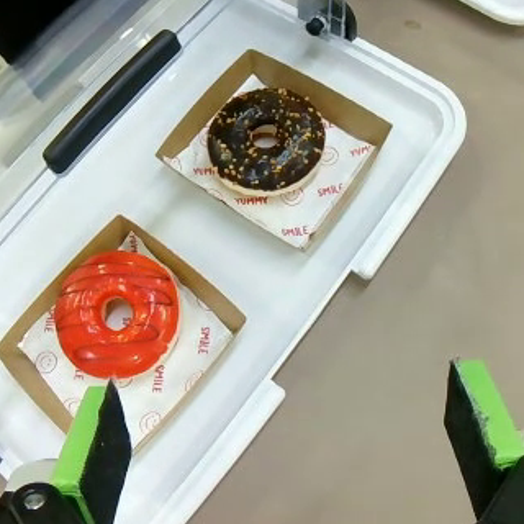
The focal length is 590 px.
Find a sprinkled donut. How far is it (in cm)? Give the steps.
Location: (277, 115)
Edges: (208, 141), (325, 141)
Size in the image = 325 − 208 = 117 px
Actual size ≈ 9.0 cm
Depth = focal length × actual size / size in the image = 590 × 9.0 / 117 = 45.4 cm
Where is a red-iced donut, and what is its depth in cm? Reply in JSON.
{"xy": [99, 351], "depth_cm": 39.3}
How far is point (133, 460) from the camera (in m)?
0.39
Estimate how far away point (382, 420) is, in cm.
40.3
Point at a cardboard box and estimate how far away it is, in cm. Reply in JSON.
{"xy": [110, 238], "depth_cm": 43.6}
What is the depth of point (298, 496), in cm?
38.3
